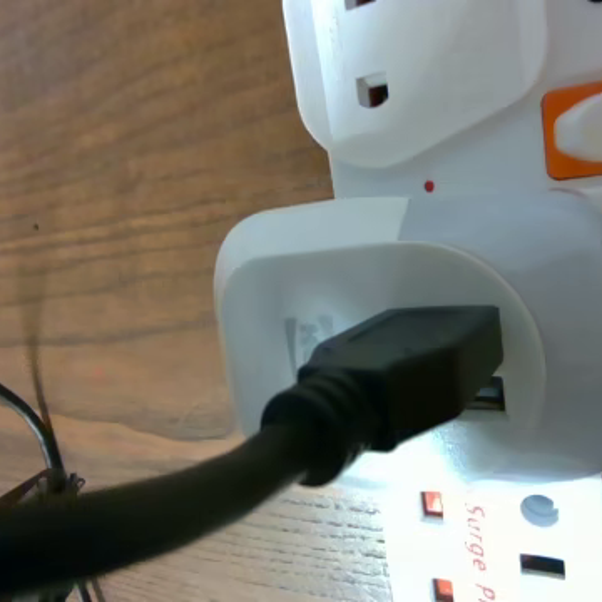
[request] How far ahead of the fingertips, in the direction they point, is the white power strip @ 494,550 (millimetres)? Reply in plain English.
[reply] The white power strip @ 494,550: 10 millimeters.
[request] How much do the fingers need to go left or right to get in line with the white power strip @ 494,550 (millimetres)? Reply in plain English.
[reply] For the white power strip @ 494,550: 35 millimeters to the right.
[request] displacement to the white adapter @ 330,261, fingertip origin, gripper axes
Report lengths in millimetres. Reply in plain English.
[reply] It needs 1 millimeter to the right, 43 millimeters up and 3 millimeters forward.
